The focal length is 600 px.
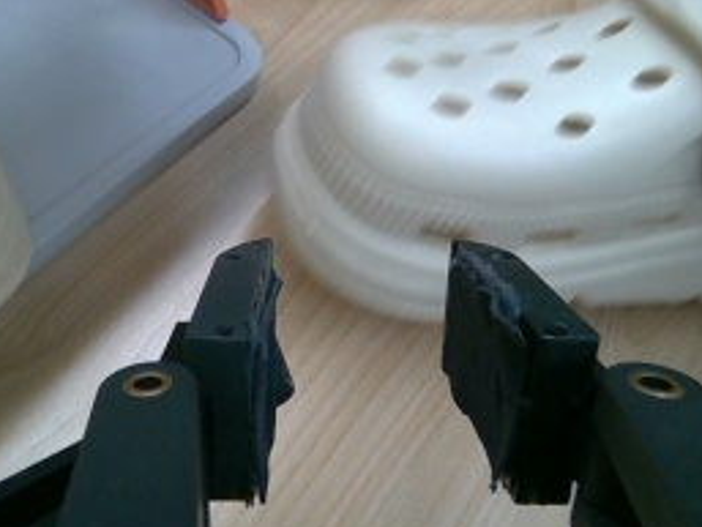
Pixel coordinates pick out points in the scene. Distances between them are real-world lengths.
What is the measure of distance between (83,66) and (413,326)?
17.1 centimetres

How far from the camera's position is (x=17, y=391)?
0.18m

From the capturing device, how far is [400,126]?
0.576ft

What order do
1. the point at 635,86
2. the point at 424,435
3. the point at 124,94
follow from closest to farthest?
the point at 635,86, the point at 424,435, the point at 124,94

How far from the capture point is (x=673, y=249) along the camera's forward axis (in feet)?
0.69

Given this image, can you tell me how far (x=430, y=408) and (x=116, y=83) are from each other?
0.18 m

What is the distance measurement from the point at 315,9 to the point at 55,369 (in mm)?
221

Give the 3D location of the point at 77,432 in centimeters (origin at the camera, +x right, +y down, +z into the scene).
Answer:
(-8.8, 5.4, 18.1)

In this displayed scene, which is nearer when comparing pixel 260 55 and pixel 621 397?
pixel 621 397

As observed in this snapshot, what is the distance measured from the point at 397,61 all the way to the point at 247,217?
87 mm

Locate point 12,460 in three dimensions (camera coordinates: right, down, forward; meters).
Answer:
(-0.104, 0.061, 0.172)

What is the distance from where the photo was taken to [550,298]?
88 mm

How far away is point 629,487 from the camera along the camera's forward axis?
2.54 inches

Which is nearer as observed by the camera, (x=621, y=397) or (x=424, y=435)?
(x=621, y=397)

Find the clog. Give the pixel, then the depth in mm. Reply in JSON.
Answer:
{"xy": [544, 118], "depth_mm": 178}

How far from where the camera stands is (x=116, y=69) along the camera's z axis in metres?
0.24

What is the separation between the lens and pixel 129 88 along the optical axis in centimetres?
23.9

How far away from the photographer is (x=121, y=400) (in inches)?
2.67
